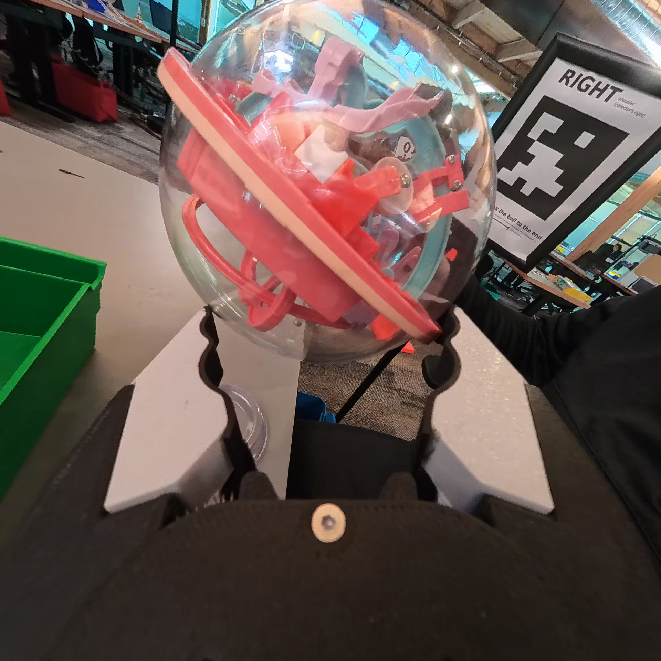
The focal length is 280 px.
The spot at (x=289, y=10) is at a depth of 92 mm.
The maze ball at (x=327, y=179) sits 82 mm from the camera.
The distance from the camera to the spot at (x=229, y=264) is 95 mm.
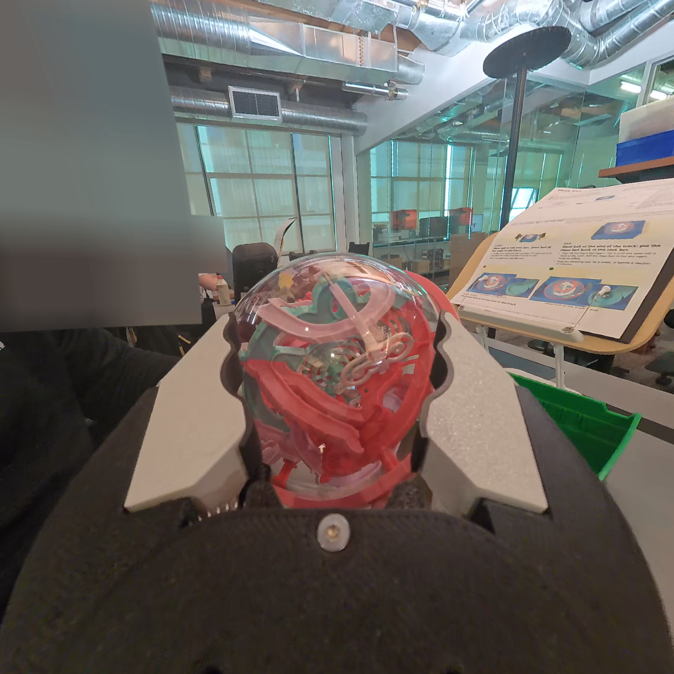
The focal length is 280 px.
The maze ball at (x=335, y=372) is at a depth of 135 mm.
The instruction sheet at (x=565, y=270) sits 492 mm from the camera.
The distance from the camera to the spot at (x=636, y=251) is 432 mm.
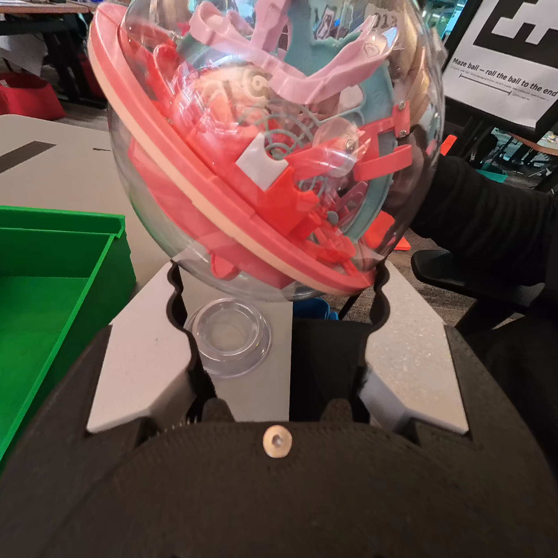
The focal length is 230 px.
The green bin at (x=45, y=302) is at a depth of 291 mm.
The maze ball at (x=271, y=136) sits 72 mm from the camera.
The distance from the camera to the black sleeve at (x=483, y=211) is 303 mm.
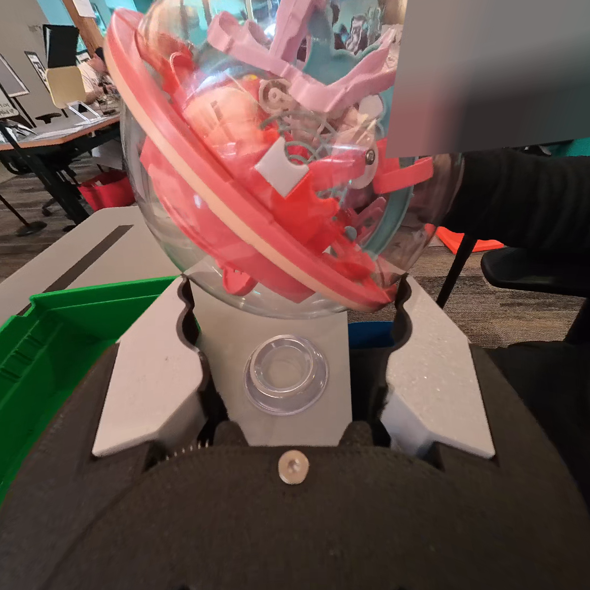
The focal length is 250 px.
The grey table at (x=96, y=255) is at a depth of 589 mm.
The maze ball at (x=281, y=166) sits 73 mm from the camera.
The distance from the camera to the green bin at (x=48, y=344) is 337 mm.
